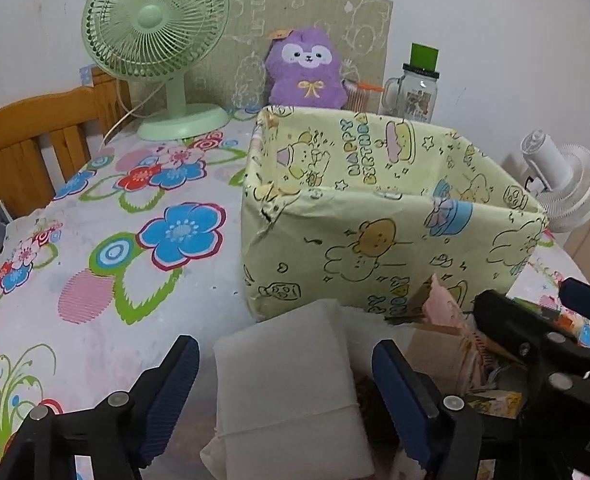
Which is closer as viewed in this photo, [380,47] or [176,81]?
[176,81]

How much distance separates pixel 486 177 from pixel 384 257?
14.2 cm

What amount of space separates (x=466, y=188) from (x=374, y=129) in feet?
0.326

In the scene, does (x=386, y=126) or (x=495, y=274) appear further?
(x=386, y=126)

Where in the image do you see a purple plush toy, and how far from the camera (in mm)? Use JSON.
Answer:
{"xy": [304, 67], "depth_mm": 457}

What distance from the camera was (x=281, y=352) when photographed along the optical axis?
12.6cm

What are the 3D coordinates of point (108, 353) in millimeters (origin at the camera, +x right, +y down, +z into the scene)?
(-125, 73, 159)

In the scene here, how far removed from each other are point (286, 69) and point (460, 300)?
45.9 centimetres

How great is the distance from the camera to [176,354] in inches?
3.57

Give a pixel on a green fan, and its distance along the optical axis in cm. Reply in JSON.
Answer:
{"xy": [157, 36], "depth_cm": 30.0}

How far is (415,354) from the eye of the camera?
123 mm

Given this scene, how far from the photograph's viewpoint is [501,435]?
0.175 feet

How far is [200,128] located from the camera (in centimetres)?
45.6

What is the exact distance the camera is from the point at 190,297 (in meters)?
0.202

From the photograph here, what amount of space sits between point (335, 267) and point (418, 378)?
0.261 ft

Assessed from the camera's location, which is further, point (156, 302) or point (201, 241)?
point (201, 241)

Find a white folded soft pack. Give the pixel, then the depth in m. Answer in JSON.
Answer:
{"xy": [288, 403], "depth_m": 0.109}

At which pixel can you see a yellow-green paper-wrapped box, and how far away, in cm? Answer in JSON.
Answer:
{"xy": [382, 224], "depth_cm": 13.4}

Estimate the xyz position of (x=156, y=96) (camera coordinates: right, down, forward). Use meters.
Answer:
(-0.289, -0.311, 0.532)

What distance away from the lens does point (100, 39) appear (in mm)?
280

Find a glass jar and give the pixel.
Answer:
[413, 89]

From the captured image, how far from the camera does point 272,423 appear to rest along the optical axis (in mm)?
105
